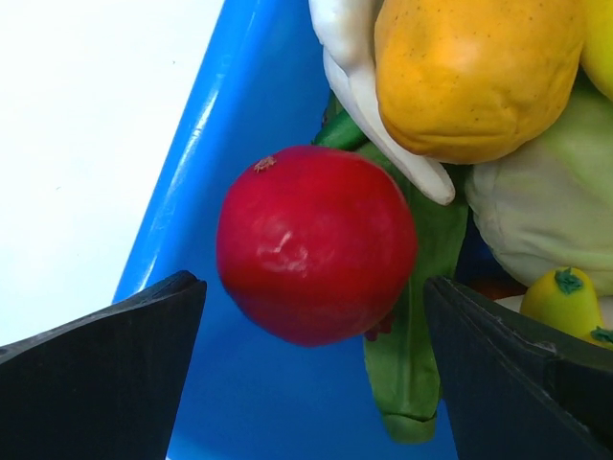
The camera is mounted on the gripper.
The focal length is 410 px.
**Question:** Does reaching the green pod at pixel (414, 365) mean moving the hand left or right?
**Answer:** The green pod at pixel (414, 365)? right.

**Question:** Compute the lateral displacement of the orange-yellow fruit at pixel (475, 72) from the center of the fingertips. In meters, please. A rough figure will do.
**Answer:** For the orange-yellow fruit at pixel (475, 72): 0.04 meters to the right.

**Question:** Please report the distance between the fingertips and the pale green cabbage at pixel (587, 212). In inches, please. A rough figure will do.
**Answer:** It measures 4 inches.

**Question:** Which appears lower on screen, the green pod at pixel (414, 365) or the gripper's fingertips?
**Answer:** In the picture, the green pod at pixel (414, 365) appears lower than the gripper's fingertips.

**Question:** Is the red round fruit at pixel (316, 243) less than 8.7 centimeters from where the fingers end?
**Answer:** yep

